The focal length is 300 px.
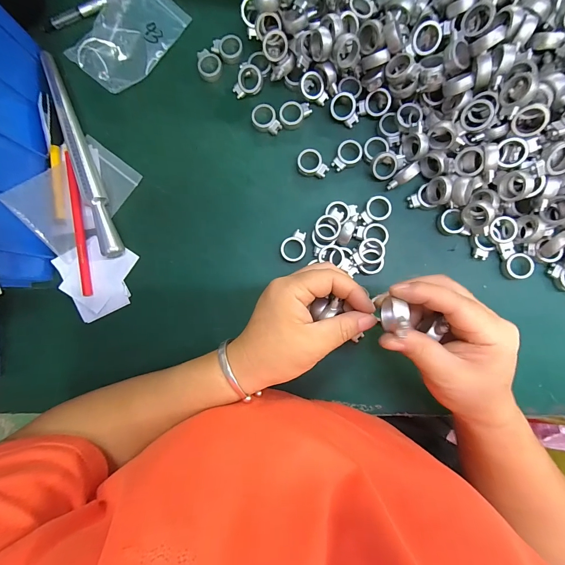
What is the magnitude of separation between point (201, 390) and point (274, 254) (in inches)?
5.99

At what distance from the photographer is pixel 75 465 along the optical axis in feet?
0.576

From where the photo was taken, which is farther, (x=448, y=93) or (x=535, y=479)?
(x=448, y=93)

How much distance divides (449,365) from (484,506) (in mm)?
90

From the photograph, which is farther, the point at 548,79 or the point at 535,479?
the point at 548,79

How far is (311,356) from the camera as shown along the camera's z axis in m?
0.210

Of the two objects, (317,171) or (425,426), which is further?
(425,426)

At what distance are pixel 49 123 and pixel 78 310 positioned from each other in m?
0.198

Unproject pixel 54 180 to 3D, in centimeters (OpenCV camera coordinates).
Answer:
(-24.5, -11.0, 31.8)

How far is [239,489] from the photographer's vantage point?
154 millimetres

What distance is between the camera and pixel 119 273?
1.046 feet

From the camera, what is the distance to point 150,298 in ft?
1.057

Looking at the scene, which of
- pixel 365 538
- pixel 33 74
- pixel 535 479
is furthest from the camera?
pixel 33 74

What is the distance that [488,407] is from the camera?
0.679 feet

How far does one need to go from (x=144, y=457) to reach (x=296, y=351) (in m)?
0.113

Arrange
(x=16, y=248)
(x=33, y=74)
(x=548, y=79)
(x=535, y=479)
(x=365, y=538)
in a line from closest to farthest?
(x=365, y=538) → (x=535, y=479) → (x=548, y=79) → (x=16, y=248) → (x=33, y=74)

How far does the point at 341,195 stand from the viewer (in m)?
0.315

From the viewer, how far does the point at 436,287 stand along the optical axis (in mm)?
197

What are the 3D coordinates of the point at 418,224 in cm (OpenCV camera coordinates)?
(14.3, -6.1, 31.1)

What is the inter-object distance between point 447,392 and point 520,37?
30.5cm

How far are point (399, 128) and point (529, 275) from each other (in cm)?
19.7

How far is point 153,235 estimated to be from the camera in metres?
0.326

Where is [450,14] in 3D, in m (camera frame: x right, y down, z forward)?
(0.158, -0.251, 0.278)
